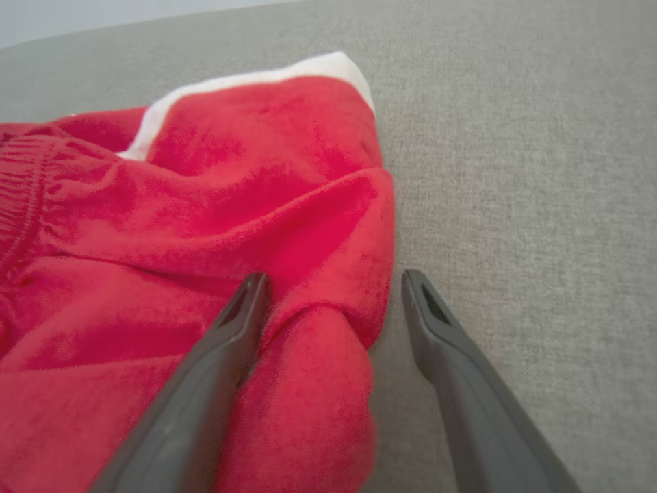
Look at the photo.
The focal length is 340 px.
### How much distance separates the camera from the spot at pixel (337, 152)?
A: 525 mm
B: 243 mm
C: 113 mm
C

### How far off is the spot at pixel (254, 107) from whoever took this picture?
A: 120 mm
B: 82 mm
A

### Estimate how far from the lens the spot at pixel (392, 444) is.
A: 86 mm
B: 40 mm
A

### Seen from the camera, which is farther off, the spot at pixel (629, 421) or the spot at pixel (348, 94)?
A: the spot at pixel (629, 421)
B: the spot at pixel (348, 94)
B

### Can you estimate how far the spot at pixel (629, 421) is from the spot at pixel (348, 94)?
A: 41 mm
B: 129 mm
C: 88 mm
D: 60 mm
B

